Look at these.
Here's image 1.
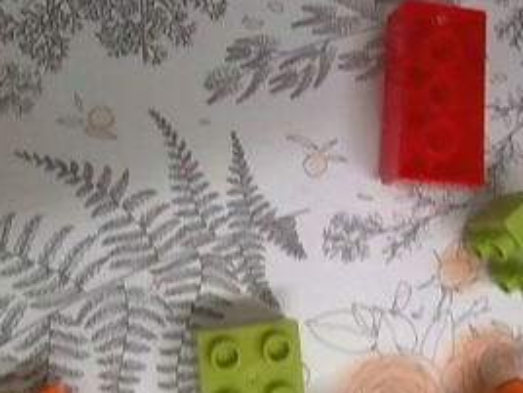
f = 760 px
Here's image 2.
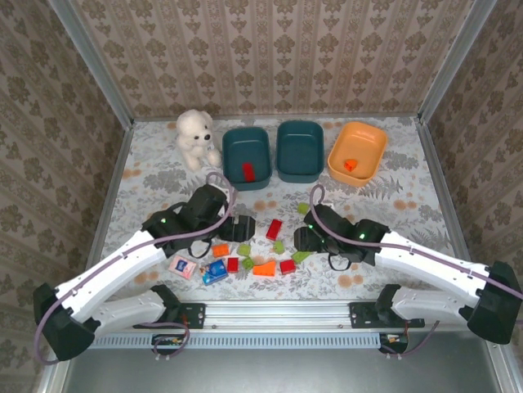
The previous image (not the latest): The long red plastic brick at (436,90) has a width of 3.7 cm.
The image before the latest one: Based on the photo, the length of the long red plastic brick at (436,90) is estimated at 6.4 cm.
